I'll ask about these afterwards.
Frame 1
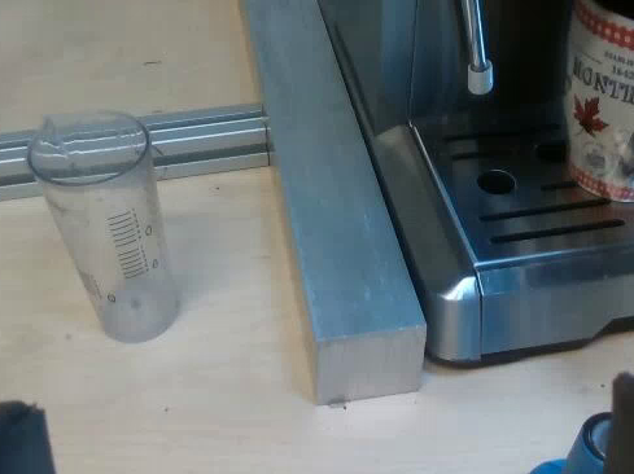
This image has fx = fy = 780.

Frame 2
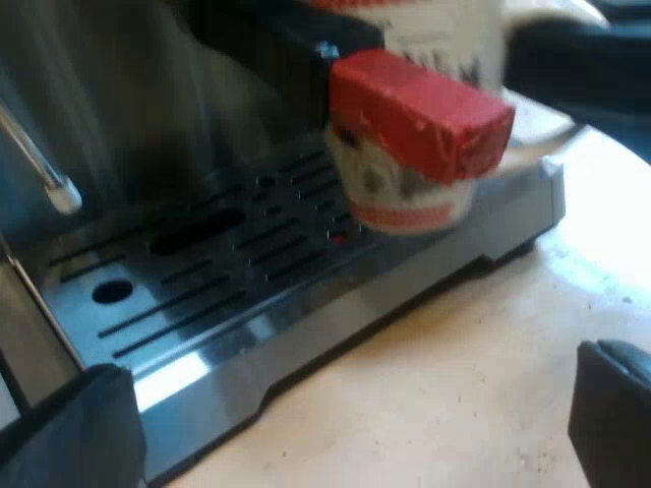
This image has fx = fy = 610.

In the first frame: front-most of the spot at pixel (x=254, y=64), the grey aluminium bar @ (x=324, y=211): The grey aluminium bar @ (x=324, y=211).
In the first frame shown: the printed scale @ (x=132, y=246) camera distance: 356 millimetres.
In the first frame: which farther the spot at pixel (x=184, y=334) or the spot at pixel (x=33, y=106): The spot at pixel (x=33, y=106).
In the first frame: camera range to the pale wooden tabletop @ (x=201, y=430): 362 millimetres.
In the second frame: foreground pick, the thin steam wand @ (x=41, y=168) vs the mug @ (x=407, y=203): The mug.
